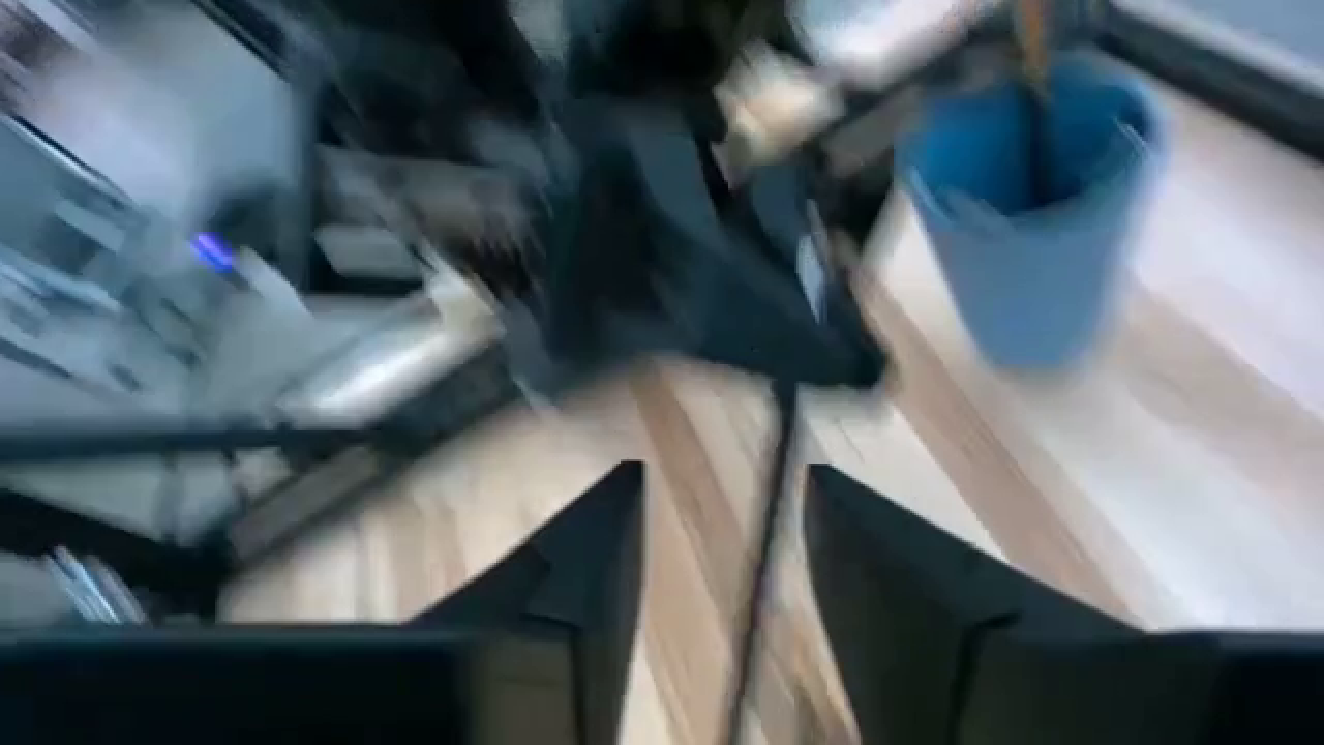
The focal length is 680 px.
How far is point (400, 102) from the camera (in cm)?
16.1
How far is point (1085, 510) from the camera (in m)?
0.290
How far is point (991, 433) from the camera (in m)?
0.325
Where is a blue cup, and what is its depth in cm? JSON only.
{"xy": [1027, 247], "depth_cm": 23.8}
